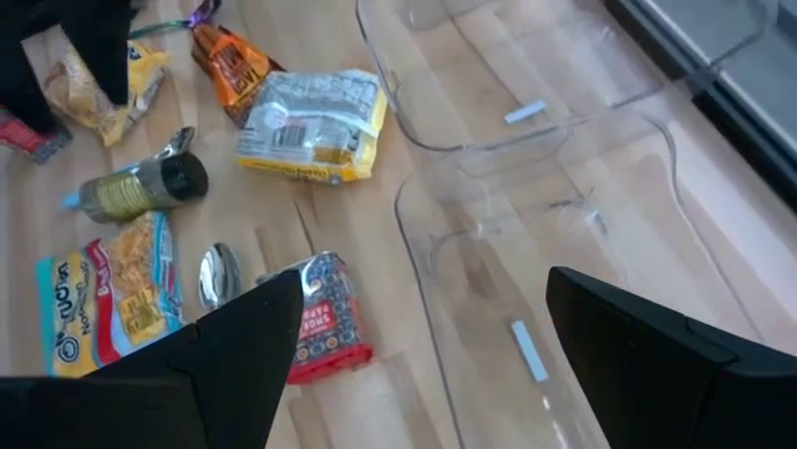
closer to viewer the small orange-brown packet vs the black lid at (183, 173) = black lid
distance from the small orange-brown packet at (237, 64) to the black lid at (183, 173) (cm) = 14
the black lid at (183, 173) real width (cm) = 4
